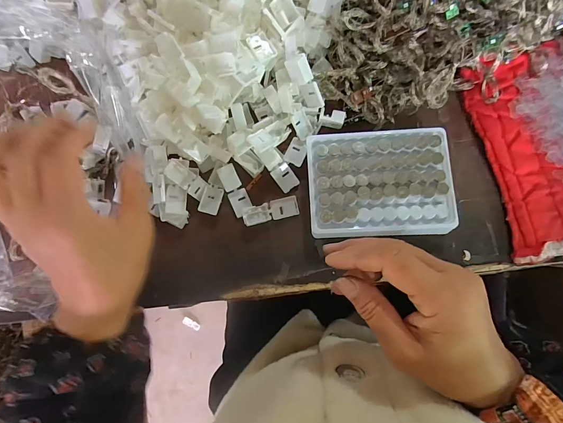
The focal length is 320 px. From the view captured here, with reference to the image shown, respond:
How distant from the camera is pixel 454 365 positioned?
195mm

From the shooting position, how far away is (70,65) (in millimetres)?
364

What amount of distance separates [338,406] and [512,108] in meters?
0.33

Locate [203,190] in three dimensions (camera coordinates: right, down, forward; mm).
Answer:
(-80, -21, 322)

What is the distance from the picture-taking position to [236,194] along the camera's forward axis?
0.33 meters

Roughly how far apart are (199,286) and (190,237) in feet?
0.16

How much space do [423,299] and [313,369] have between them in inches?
5.57

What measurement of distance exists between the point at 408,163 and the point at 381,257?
13.9 centimetres

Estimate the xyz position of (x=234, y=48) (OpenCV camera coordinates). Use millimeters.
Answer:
(-41, -138, 271)

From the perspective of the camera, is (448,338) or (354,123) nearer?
(448,338)

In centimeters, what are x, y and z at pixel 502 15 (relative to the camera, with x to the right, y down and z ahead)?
(19.6, -17.4, 29.3)

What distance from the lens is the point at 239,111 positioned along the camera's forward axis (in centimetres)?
31.0

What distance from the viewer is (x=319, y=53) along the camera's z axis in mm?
340

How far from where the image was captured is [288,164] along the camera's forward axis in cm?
32.3

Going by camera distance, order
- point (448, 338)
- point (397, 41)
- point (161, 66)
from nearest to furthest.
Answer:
point (448, 338) < point (161, 66) < point (397, 41)

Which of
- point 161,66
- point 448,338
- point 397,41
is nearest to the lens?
point 448,338

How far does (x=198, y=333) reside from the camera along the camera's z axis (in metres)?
0.99

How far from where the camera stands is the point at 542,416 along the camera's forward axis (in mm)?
197

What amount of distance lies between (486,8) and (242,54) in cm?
21.4

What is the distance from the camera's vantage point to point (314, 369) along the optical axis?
0.937 feet

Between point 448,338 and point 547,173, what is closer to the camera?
point 448,338
